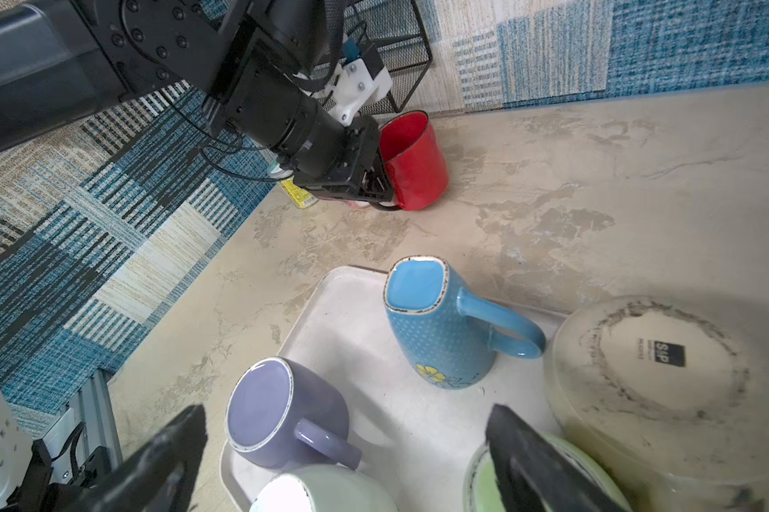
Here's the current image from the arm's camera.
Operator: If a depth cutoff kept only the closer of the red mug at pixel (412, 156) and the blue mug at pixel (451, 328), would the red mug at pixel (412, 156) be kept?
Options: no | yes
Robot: no
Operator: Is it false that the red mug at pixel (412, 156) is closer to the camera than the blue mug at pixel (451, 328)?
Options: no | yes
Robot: yes
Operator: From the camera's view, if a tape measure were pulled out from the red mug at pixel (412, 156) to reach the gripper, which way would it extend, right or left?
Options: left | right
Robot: left
